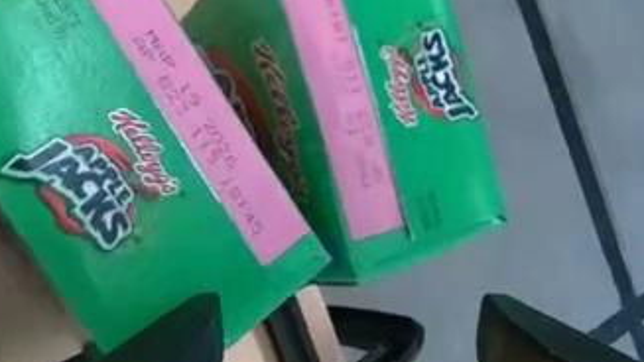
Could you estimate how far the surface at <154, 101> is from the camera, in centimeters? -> 10 cm
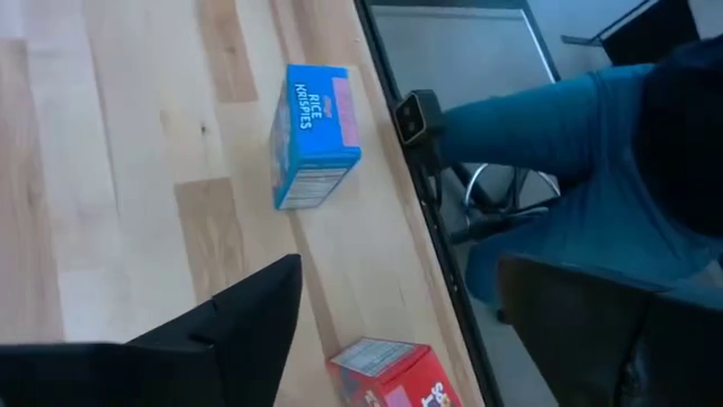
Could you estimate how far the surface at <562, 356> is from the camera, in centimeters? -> 8 cm
